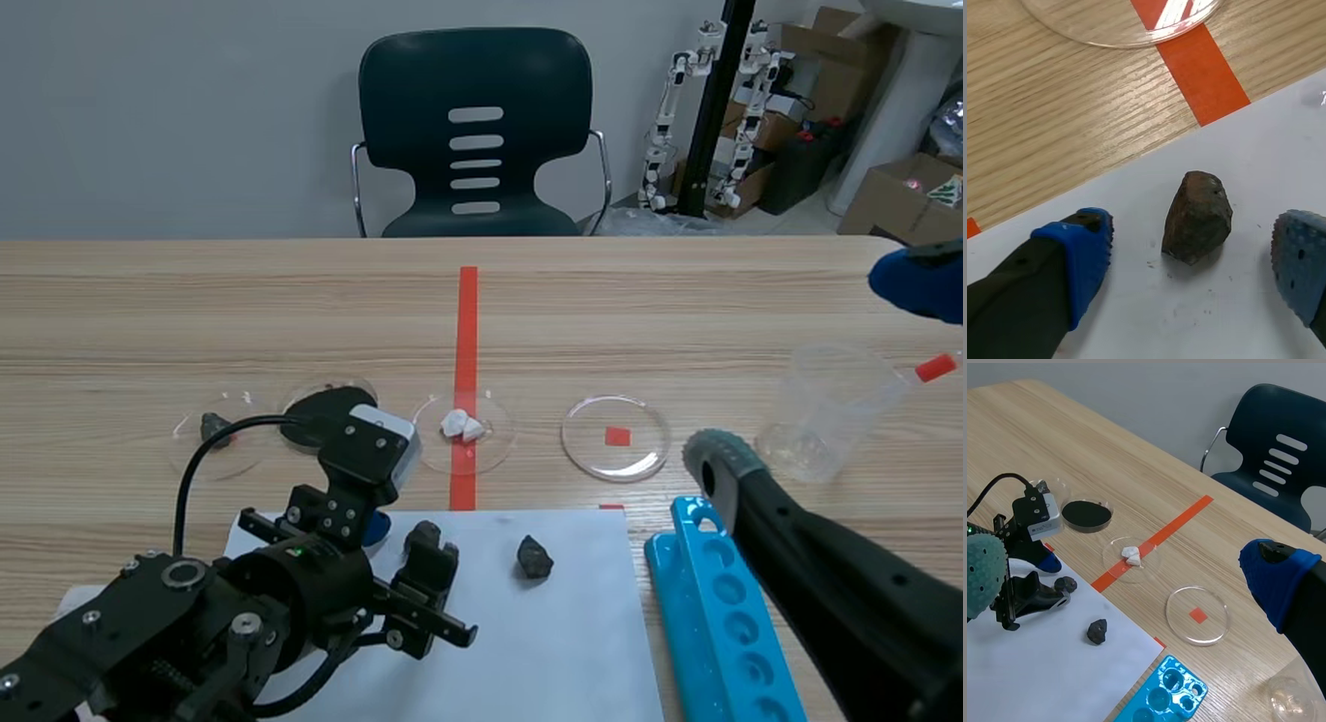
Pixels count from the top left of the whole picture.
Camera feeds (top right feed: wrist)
What's the brown mineral at (x=1195, y=218)'s width, in centimetres? -> 2 cm
camera to the brown mineral at (x=1195, y=218) distance pls
(Unit: centimetres) -> Maybe 11 cm.
What is the maximum extent of the brown mineral at (x=1195, y=218), in centimetres? -> It's about 3 cm long.
